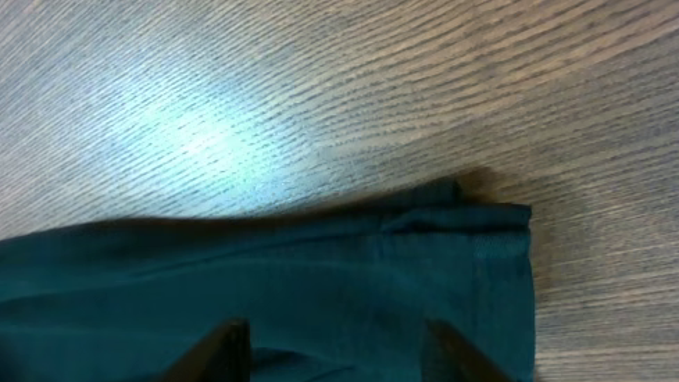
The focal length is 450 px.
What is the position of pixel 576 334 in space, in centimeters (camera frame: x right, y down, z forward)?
(8.6, 5.2, 16.6)

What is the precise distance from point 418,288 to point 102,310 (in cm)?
18.9

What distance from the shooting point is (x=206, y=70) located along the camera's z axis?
0.194 meters

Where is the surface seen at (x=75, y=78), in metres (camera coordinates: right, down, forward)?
(-0.135, -0.057, 0.225)

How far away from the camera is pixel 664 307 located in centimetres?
15.3

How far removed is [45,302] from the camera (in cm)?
27.9

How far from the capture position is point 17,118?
0.250 m

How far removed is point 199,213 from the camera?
0.218 meters

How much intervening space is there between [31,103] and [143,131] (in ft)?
0.264

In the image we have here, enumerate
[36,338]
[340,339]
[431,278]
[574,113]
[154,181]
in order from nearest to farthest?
[574,113] → [431,278] → [340,339] → [154,181] → [36,338]

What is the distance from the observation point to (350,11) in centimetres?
16.4

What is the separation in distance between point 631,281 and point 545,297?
28 mm

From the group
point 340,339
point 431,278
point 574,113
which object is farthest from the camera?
point 340,339

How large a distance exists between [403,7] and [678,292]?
133mm

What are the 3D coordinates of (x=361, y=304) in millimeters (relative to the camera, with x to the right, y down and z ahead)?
(9, 48, 194)

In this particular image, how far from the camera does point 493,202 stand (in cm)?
16.4

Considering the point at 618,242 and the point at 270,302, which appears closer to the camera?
the point at 618,242

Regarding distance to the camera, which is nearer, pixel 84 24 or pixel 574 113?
pixel 574 113

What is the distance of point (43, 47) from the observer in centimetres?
22.8

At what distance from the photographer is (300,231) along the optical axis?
196 millimetres

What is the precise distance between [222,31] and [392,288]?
0.421 ft

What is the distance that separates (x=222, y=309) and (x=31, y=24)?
0.178m

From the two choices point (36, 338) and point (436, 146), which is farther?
point (36, 338)
